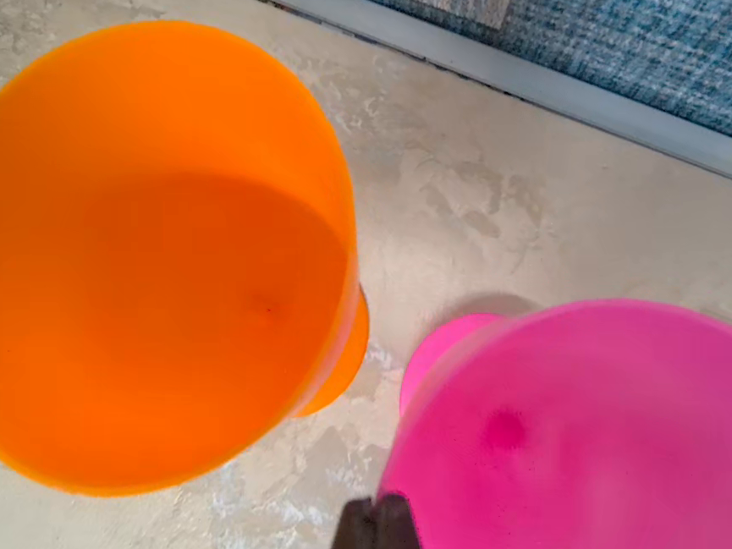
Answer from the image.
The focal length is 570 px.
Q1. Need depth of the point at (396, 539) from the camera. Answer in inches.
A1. approx. 3.4in

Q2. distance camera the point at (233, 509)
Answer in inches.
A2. approx. 10.2in

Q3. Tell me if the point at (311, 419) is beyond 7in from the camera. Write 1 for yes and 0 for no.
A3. 1

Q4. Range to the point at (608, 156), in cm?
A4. approx. 28.6cm

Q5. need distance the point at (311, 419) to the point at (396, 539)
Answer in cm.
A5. approx. 18.3cm

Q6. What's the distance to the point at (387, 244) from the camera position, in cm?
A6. approx. 28.0cm

